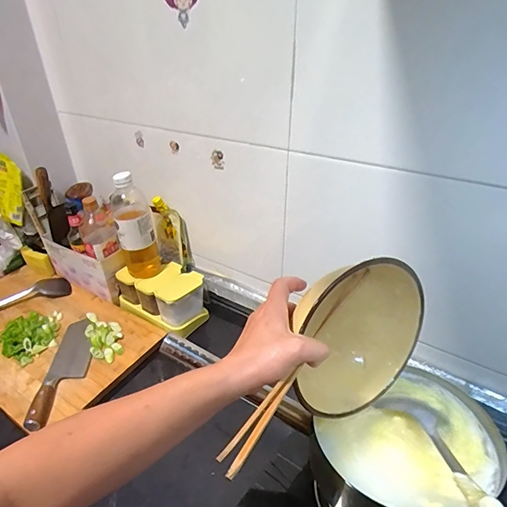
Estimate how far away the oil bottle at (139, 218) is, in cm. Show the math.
Edge pixels: (120, 172), (148, 278)
True span ≈ 24.7 cm
Span in the image = √((148 − 120)² + (278 − 172)²) = 110 px
Focal length ≈ 400 px
Distance = focal length × true span ÷ span in the image = 400 × 24.7 ÷ 110 = 89.8 cm
